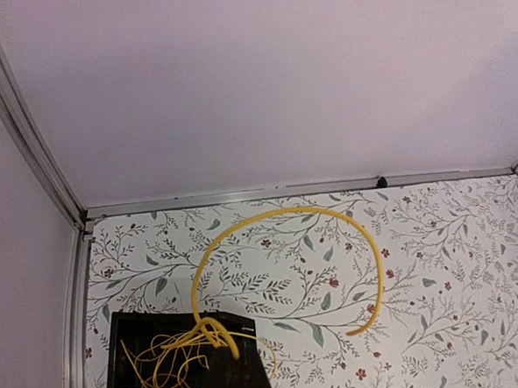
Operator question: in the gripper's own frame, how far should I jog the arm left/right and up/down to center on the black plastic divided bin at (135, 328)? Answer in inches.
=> left: 4.9 inches, down: 7.8 inches
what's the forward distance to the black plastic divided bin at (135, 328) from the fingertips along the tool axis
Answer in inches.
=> 7.0 inches
